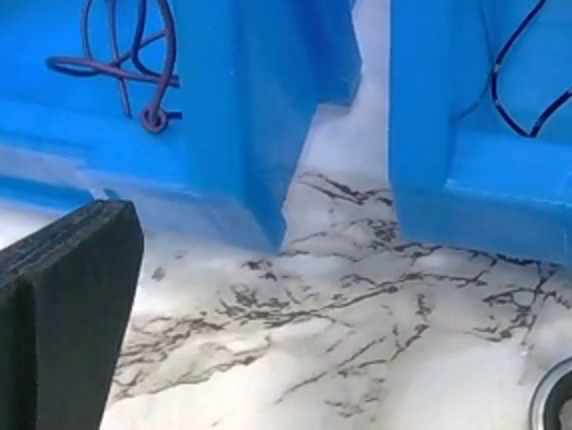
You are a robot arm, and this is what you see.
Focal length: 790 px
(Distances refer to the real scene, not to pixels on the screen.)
[request] how far away is the spot at pixel (443, 239) from the spot at pixel (63, 177)
Round it.
[reply] 10 centimetres
[request] camera distance: the spot at pixel (237, 299) less than the spot at pixel (263, 73)?
[reply] no
[request] Please tell me whether the spot at pixel (63, 177) or the spot at pixel (443, 15) is farther from the camera.
[reply] the spot at pixel (63, 177)
[request] Depth comparison between the spot at pixel (91, 47) and the spot at pixel (443, 239): which is farther?
[reply] the spot at pixel (91, 47)
[request] How far is the spot at pixel (59, 119) from where the picture was taken? Round it.
[reply] 19 centimetres
[request] Give me the direct distance from the spot at pixel (443, 15) to the spot at pixel (91, 47). Round it.
[reply] 16 centimetres
[request] Work out how far the spot at pixel (59, 119) is from the spot at pixel (263, 73). Round it.
[reply] 5 centimetres
